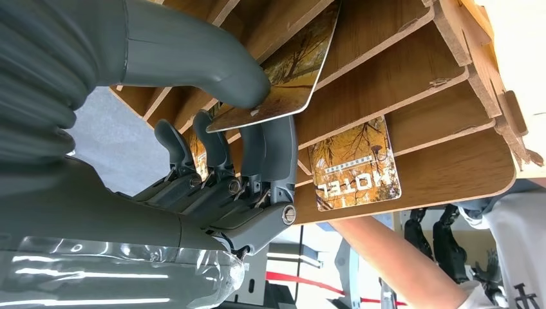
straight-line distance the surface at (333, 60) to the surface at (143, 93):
6.4 inches
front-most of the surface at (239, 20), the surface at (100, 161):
the surface at (239, 20)
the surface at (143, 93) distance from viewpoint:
9.0 inches
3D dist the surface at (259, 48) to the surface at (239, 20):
2.2 inches
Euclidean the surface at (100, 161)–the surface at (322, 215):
89.6 inches
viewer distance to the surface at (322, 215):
7.8 inches
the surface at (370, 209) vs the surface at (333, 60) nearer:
the surface at (333, 60)
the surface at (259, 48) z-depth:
5.6 inches
